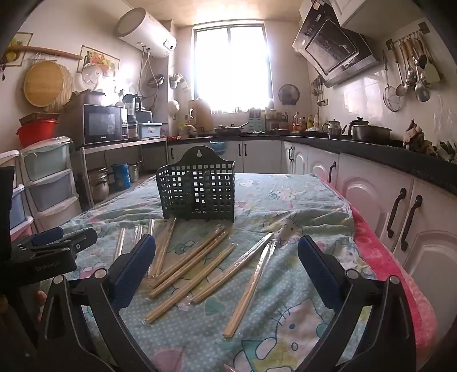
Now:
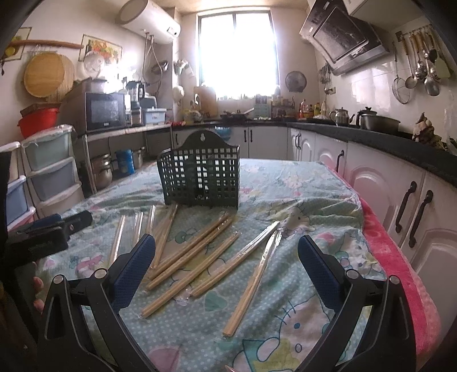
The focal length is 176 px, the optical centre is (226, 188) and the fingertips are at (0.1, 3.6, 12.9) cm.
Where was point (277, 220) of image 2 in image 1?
[271, 232]
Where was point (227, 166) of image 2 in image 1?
[223, 181]
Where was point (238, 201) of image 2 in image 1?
[233, 214]
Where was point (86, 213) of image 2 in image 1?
[91, 231]
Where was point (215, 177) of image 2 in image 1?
[211, 191]
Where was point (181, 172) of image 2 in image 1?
[179, 187]
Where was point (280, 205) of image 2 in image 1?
[273, 217]
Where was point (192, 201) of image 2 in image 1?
[190, 214]
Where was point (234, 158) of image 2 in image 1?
[230, 173]
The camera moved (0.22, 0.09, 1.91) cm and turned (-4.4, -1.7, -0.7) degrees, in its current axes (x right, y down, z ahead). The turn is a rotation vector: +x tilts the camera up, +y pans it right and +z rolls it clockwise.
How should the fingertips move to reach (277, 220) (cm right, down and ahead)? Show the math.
Match in image 1: (271, 232)
Lens distortion: small
With the camera's turn undone = (271, 232) rotated by (4.4, 1.7, 0.7) degrees = (275, 219)
Parallax in x = 275 - 277 = -2 px, too small to triangulate
Depth ≈ 30.9 cm
Right of the camera ≈ 9.3 cm
Down from the camera ≈ 5.9 cm
From the fingertips = (right, down, depth) - fingertips = (9.3, 5.9, 30.9) - (0.1, 3.6, 12.9) = (9.2, 2.3, 18.0) cm
Is that point where the fingertips would close? no
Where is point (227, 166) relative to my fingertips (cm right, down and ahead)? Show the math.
Match in image 1: (223, 181)
Lens distortion: small
With the camera's turn undone = (223, 181) rotated by (4.4, 1.7, 0.7) degrees = (228, 167)
Parallax in x = 228 - 227 = 1 px, too small to triangulate
Depth ≈ 34.3 cm
Right of the camera = (x - centre x) * depth / focal length = (227 - 226) * 34.3 / 176 = 0.2 cm
Down from the camera = (y - centre y) * depth / focal length = (166 - 188) * 34.3 / 176 = -4.3 cm
From the fingertips = (right, down, depth) - fingertips = (0.2, -4.3, 34.3) - (0.1, 3.6, 12.9) = (0.1, -7.9, 21.4) cm
Is that point where the fingertips would close? no
